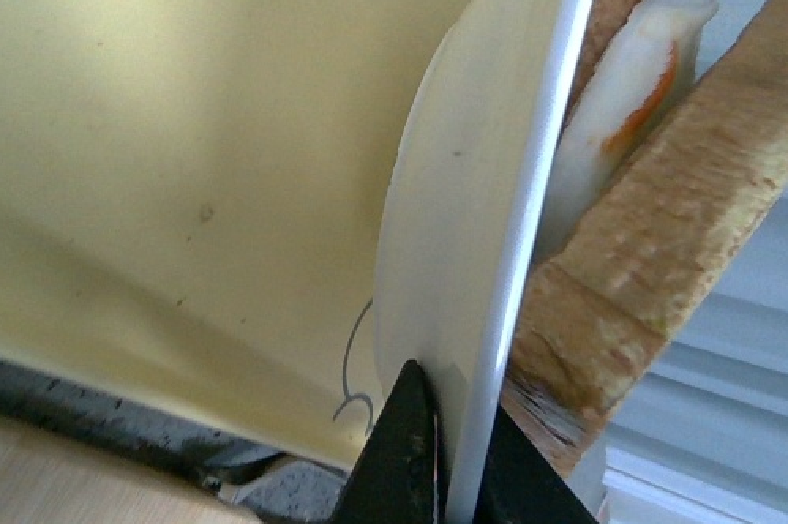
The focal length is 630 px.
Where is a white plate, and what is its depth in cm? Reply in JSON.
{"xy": [465, 196], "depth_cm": 8.3}
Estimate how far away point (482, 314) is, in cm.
7.1
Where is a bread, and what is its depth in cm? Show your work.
Pixel: (605, 303)
Edge pixels: (656, 130), (764, 214)
Span in the image = √((764 − 656)² + (214 − 130)²) = 137 px
Physical span ≈ 2.1 cm
Distance = focal length × physical span / span in the image = 630 × 2.1 / 137 = 9.7 cm
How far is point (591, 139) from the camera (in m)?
0.108
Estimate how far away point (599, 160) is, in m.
0.106
